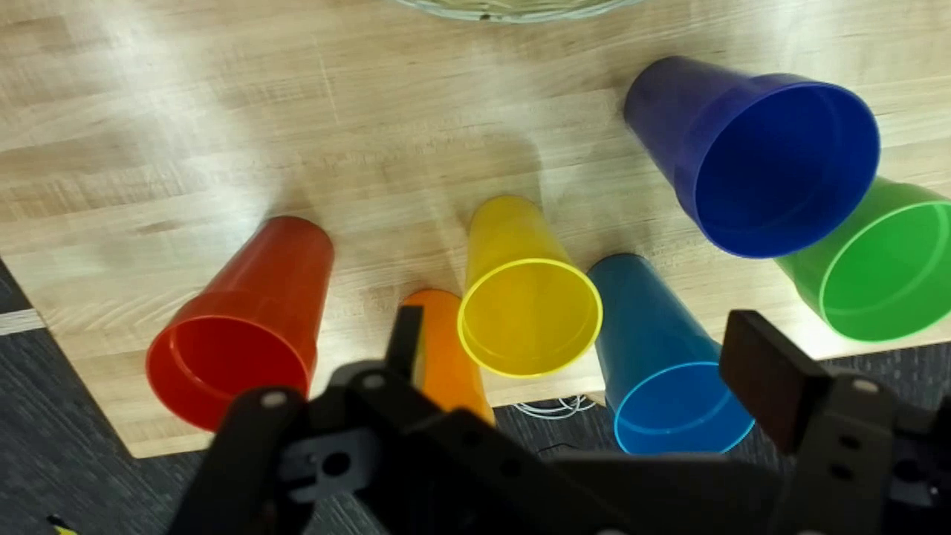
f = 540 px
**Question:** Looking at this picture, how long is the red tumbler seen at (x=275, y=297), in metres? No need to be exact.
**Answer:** About 0.15m.

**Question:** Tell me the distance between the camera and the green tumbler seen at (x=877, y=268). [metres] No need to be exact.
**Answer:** About 0.34m.

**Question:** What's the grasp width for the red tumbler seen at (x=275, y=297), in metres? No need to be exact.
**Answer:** About 0.09m.

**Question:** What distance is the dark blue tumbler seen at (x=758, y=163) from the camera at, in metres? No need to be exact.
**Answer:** About 0.32m.

